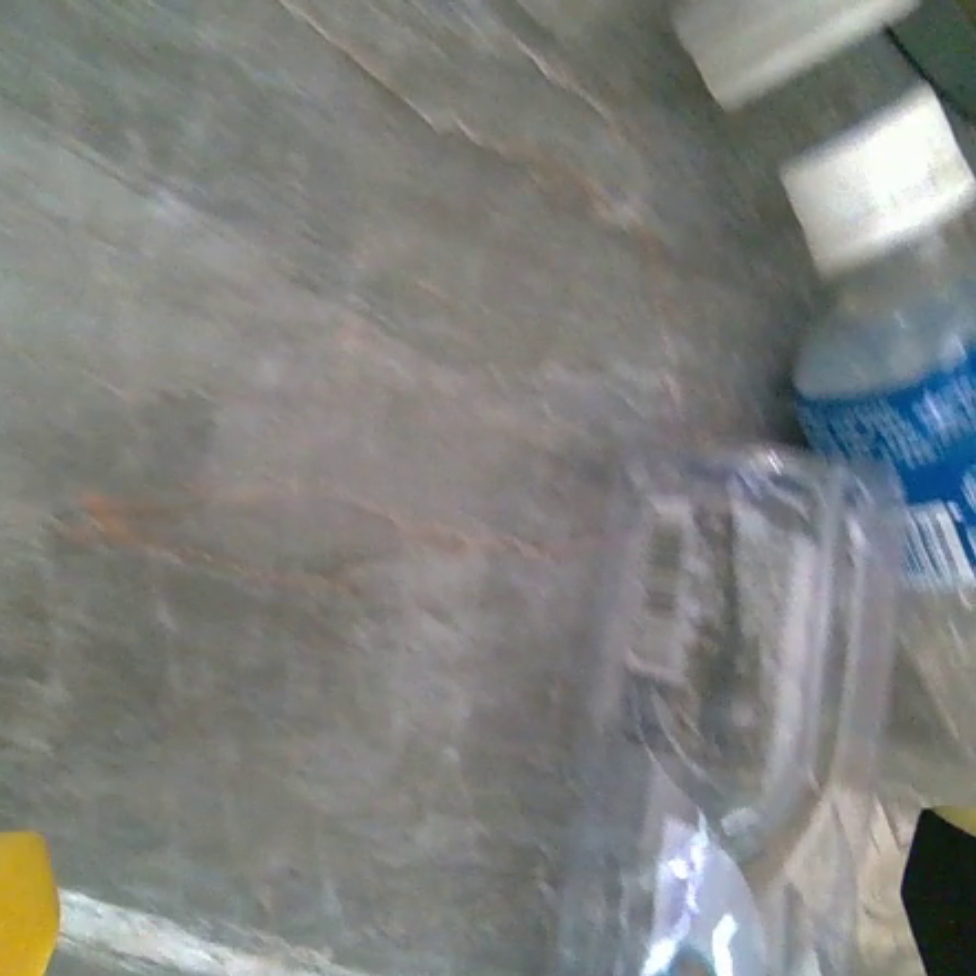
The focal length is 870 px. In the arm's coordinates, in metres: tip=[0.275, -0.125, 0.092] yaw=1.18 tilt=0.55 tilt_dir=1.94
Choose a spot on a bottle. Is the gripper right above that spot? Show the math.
Bottle: pixel (970, 364)
Going straight down, the gripper lands at: (307, 683)
Error right in the picture ≈ 0.111 m
Error up in the picture ≈ 0.059 m
Picture right, in the arm's axes = (cos(yaw), sin(yaw)) = (cos(1.18), sin(1.18)) = (0.381, 0.925)
Picture up, in the arm's axes = (-sin(yaw), cos(yaw)) = (-0.925, 0.381)
Move = error right × picture right + error up × picture up = 0.111 × (0.381, 0.925) + 0.059 × (-0.925, 0.381) = (-0.012, 0.125) m
New position = tip + move = (0.275, -0.125) + (-0.012, 0.125) = (0.263, 0.000) m
Distance to move = √((-0.012)² + 0.125²) = 0.126 m
Lined up (within 0.02 m)? 0.126 ≥ 0.02, so no
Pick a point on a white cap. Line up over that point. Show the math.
White cap: pixel (886, 182)
Going straight down, the gripper lands at: (307, 683)
Error right in the picture ≈ 0.100 m
Error up in the picture ≈ 0.092 m
Picture right, in the arm's axes = (cos(yaw), sin(yaw)) = (cos(1.18), sin(1.18)) = (0.381, 0.925)
Picture up, in the arm's axes = (-sin(yaw), cos(yaw)) = (-0.925, 0.381)
Move = error right × picture right + error up × picture up = 0.100 × (0.381, 0.925) + 0.092 × (-0.925, 0.381) = (-0.047, 0.128) m
New position = tip + move = (0.275, -0.125) + (-0.047, 0.128) = (0.228, 0.003) m
Distance to move = √((-0.047)² + 0.128²) = 0.136 m
Lined up to begin with (within 0.02 m)? 0.136 ≥ 0.02, so no
